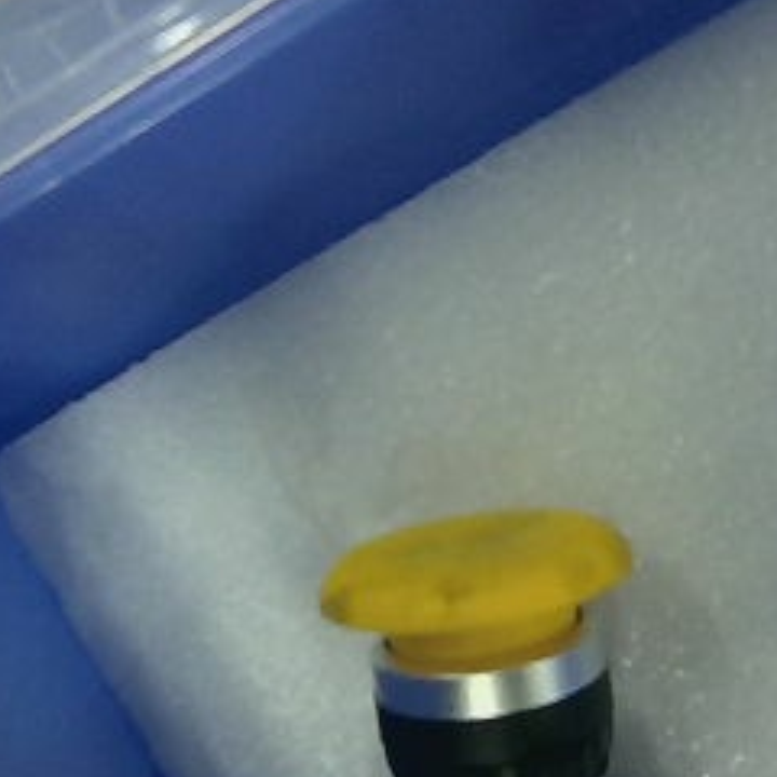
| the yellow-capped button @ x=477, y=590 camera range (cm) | 17.8 |
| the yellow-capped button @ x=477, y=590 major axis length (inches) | 1.5 |
